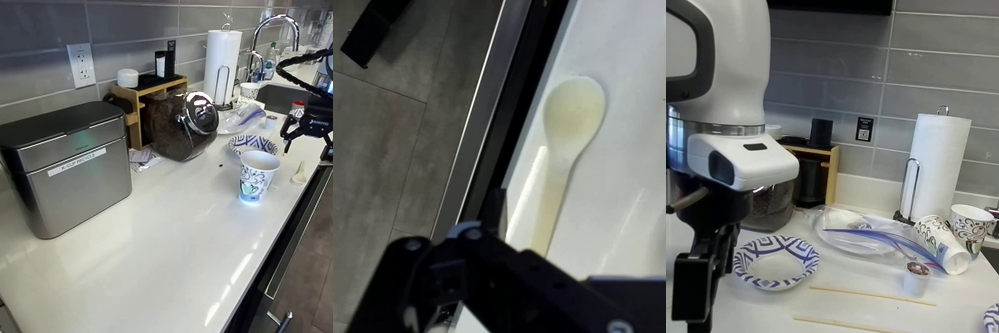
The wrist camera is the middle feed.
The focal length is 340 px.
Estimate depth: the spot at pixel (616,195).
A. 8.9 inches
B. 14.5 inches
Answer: A. 8.9 inches
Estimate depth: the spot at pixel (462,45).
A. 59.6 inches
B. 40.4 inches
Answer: B. 40.4 inches
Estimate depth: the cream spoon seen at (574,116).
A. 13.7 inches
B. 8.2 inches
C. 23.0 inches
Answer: B. 8.2 inches
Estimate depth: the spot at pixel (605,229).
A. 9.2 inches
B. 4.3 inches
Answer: A. 9.2 inches
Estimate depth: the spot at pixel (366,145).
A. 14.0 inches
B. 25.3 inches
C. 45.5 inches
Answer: C. 45.5 inches
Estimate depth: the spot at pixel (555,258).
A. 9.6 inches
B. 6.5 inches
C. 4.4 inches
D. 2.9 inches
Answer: A. 9.6 inches
